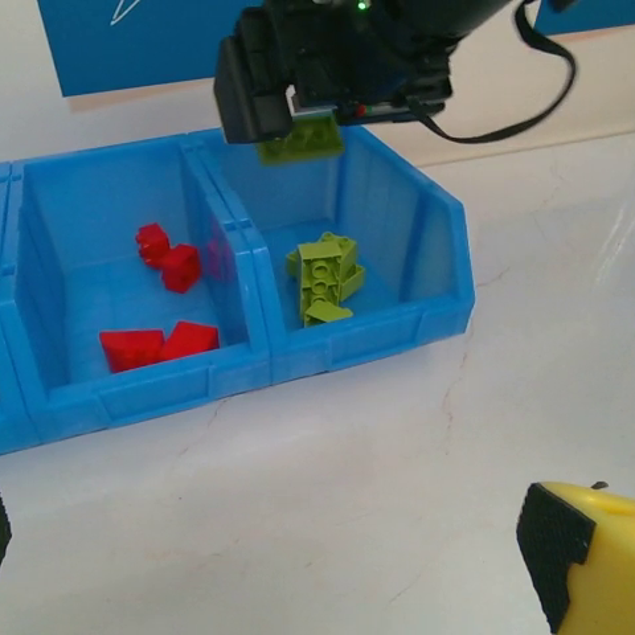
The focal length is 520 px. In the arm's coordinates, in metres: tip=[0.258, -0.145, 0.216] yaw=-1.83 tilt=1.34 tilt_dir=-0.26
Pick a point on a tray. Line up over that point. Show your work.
Tray: pixel (146, 389)
Spot straight below the gripper: below the image
Gap right in the image ≈ -0.072 m
Gap up in the image ≈ 0.173 m
Image right, in the arm's axes = (cos(yaw), sin(yaw)) = (cos(-1.83), sin(-1.83)) = (-0.256, -0.967)
Image up, in the arm's axes = (-sin(yaw), cos(yaw)) = (0.967, -0.256)
Move = gap right × image right + gap up × image up = -0.072 × (-0.256, -0.967) + 0.173 × (0.967, -0.256) = (0.186, 0.025) m
New position = tip + move = (0.258, -0.145) + (0.186, 0.025) = (0.444, -0.120) m
Length of the move = √(0.186² + 0.025²) = 0.188 m
Lined up before moving (within 0.02 m)? 0.188 ≥ 0.02, so no
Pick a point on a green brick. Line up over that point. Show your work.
Green brick: pixel (302, 136)
Spot straight below the gripper: below the image
Gap right in the image ≈ 0.027 m
Gap up in the image ≈ 0.250 m
Image right, in the arm's axes = (cos(yaw), sin(yaw)) = (cos(-1.83), sin(-1.83)) = (-0.256, -0.967)
Image up, in the arm's axes = (-sin(yaw), cos(yaw)) = (0.967, -0.256)
Move = gap right × image right + gap up × image up = 0.027 × (-0.256, -0.967) + 0.250 × (0.967, -0.256) = (0.235, -0.090) m
New position = tip + move = (0.258, -0.145) + (0.235, -0.090) = (0.493, -0.235) m
Length of the move = √(0.235² + (-0.090)²) = 0.252 m
Lined up before moving (within 0.02 m)? 0.252 ≥ 0.02, so no
